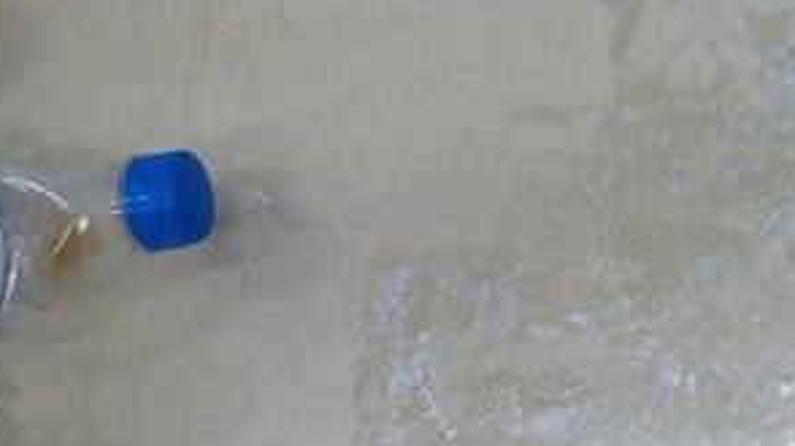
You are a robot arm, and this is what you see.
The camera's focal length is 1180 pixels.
Input: Given a maximum jaw aperture of 1.4 centimetres, is the blue cap located at (163, 182) too wide to be grasped between the jaws? Return a boolean.
Output: True
Input: To sit in the horizontal centre of the image, should the blue cap located at (163, 182) move right or left?
Output: Right
